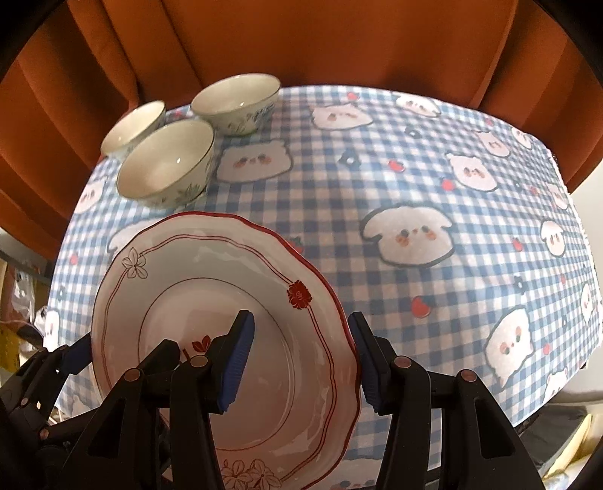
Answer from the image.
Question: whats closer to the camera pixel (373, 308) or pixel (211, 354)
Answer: Pixel (211, 354).

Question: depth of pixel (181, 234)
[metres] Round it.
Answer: 0.12 m.

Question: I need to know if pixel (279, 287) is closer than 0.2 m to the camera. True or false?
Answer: True.

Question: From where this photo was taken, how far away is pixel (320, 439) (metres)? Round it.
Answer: 0.09 m.

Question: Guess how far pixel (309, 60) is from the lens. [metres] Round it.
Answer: 0.30 m.

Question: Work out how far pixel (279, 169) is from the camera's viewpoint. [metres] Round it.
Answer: 0.27 m.

